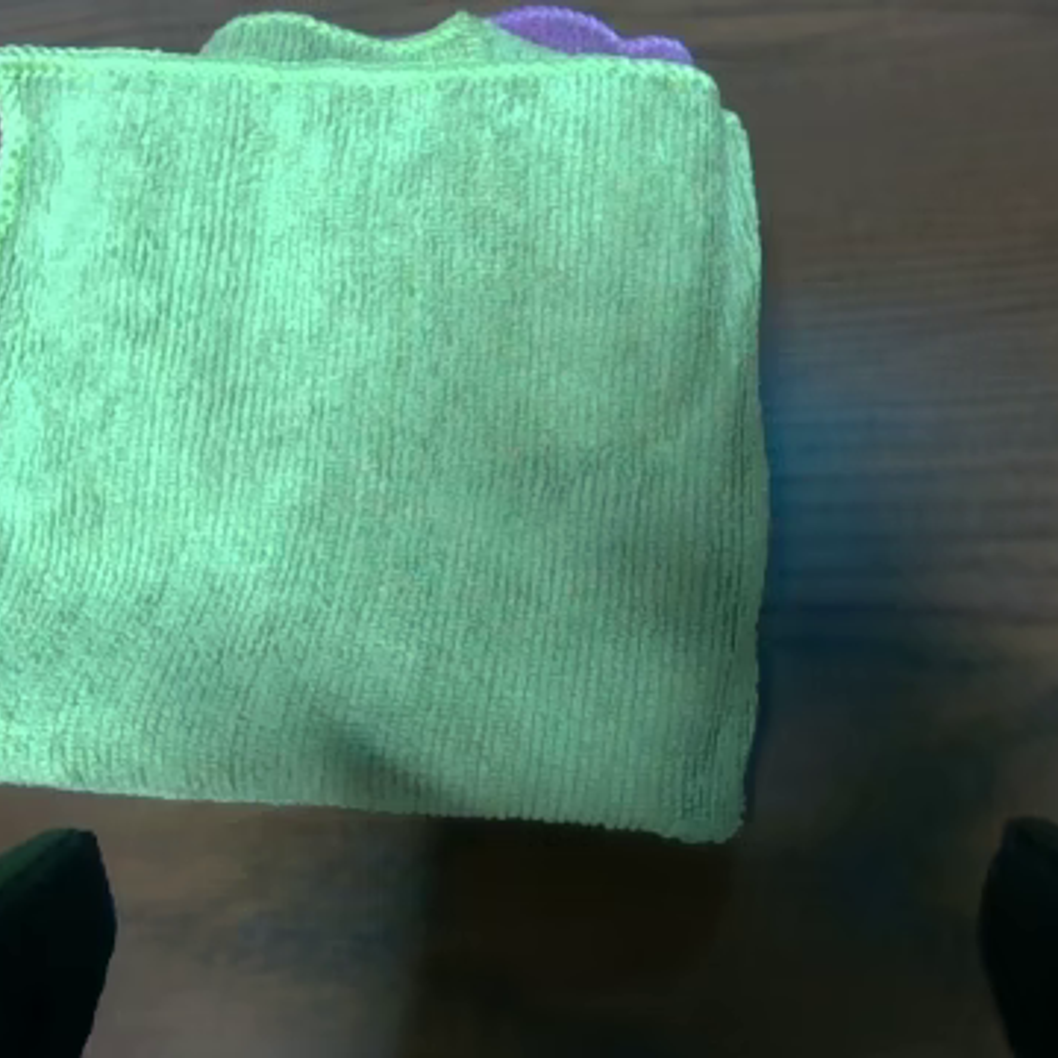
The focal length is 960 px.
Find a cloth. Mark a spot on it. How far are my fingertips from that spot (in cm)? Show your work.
Where the fingertips would meet: at (518, 869), depth ≈ 9.5 cm
Cloth: at (327, 527), depth ≈ 15.9 cm
Forward = object depth − fingertip depth = 15.9 − 9.5 = 6.4 cm
Right of the fingertips ≈ -3.2 cm
Down from the fingertips ≈ -3.4 cm
Distance = √(forward² + right² + down²) = √(6.4² + (-3.2)² + (-3.4)²) = 7.9 cm
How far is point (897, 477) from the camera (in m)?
0.196
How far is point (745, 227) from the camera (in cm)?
16.7
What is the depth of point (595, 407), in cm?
15.6
